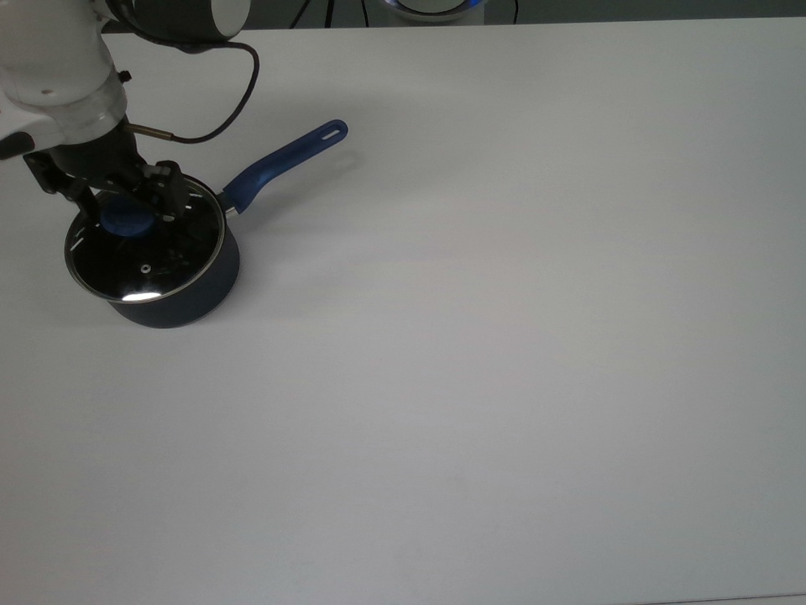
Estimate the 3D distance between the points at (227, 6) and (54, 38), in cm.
12.6
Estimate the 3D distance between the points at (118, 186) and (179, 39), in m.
0.196
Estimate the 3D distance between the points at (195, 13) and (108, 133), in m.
0.158
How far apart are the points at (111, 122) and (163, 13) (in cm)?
12.0
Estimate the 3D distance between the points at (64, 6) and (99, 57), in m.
0.065
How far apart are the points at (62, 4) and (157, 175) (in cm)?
20.4
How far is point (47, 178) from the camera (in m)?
0.738
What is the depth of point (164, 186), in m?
0.720
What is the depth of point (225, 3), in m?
0.586
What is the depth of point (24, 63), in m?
0.555
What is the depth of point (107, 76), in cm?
61.8
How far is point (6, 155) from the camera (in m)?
0.614
